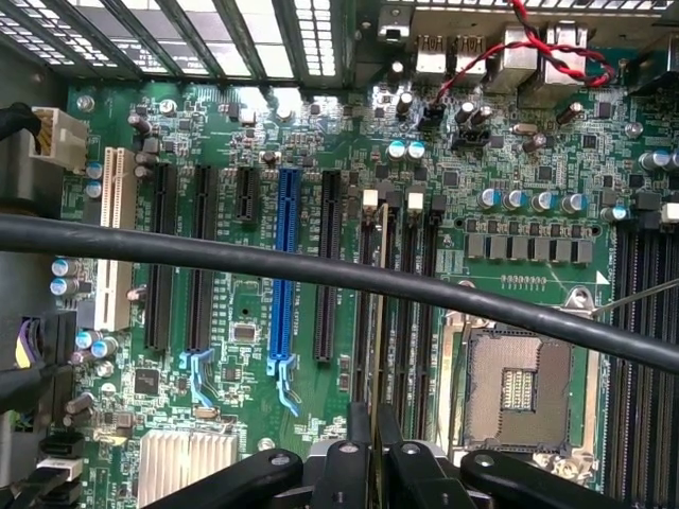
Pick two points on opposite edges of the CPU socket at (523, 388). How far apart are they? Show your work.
True span: about 5.0 cm
Edge pixels: (466, 385), (567, 391)
Apparent span = sqrt((567 - 466)^2 + (391 - 385)^2) = 101 px
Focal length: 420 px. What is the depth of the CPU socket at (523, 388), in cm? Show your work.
Distance from the camera = focal length * true span / apparent span = 420 * 5.0 / 101 = 20.8 cm
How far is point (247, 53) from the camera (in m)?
0.18
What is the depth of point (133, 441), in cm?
20.7
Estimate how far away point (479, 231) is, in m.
0.20
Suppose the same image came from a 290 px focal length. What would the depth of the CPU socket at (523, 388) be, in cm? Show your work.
Distance from the camera = focal length * true span / apparent span = 290 * 5.0 / 101 = 14.4 cm
